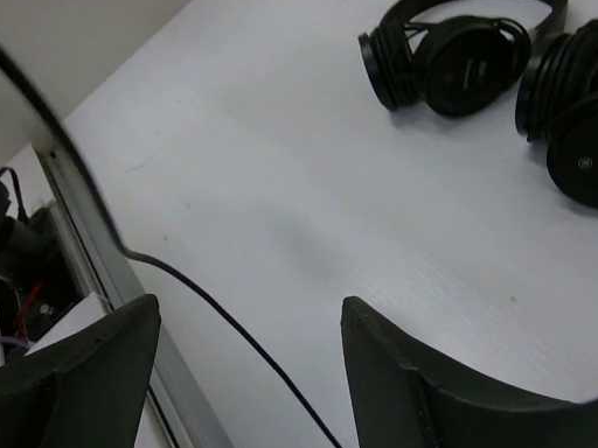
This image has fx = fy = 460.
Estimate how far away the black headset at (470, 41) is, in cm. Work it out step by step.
Real size ≈ 15.0 cm
Edge pixels: (368, 75), (565, 10)
Size in pixels = √((565 - 368)² + (75 - 10)²) = 207 px
Distance from the camera = focal length · real size / size in pixels = 460 · 15.0 / 207 = 33.3 cm
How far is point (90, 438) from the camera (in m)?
0.092
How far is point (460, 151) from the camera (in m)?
0.347
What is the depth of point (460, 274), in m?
0.297
